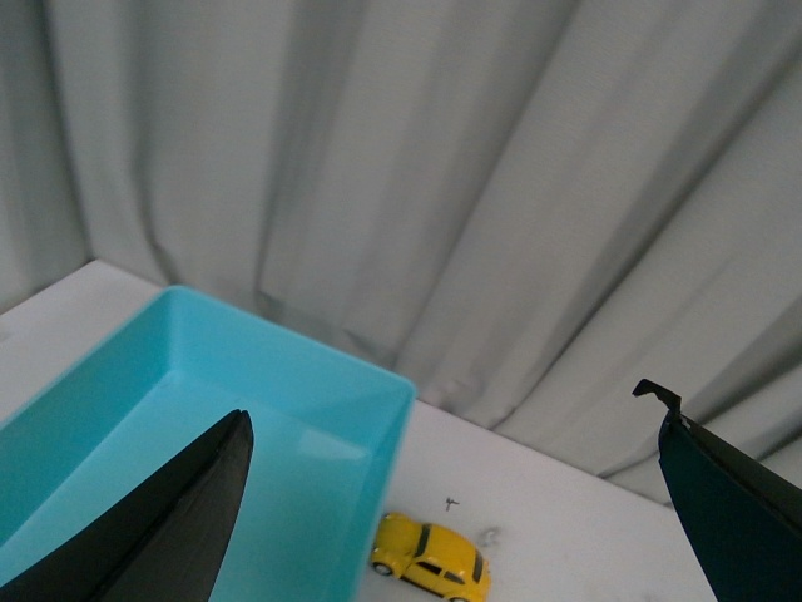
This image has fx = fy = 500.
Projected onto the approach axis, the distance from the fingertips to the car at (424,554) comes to 17 cm.
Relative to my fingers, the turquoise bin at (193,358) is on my left.
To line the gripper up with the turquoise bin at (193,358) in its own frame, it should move 21 cm left and 21 cm down.
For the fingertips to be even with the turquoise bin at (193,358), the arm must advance 32 cm.
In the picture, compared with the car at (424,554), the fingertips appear higher.
